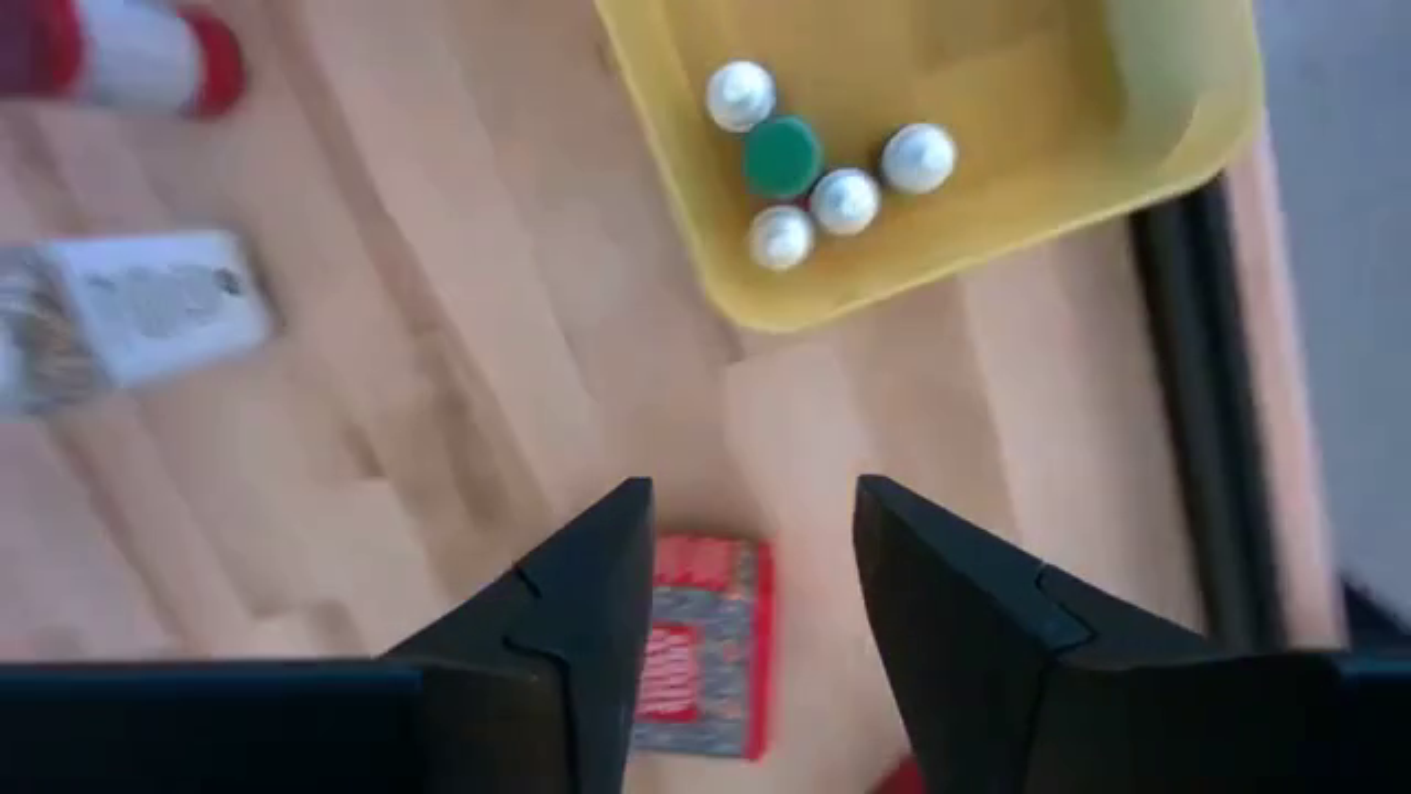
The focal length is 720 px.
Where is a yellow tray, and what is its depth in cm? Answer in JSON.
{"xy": [1094, 95], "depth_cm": 20.8}
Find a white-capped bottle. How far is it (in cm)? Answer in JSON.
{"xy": [845, 201], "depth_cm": 18.3}
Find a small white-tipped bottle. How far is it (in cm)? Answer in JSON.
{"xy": [741, 84], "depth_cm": 18.1}
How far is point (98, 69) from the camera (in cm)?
18.6
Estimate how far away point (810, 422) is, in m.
0.25
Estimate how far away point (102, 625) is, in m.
0.31
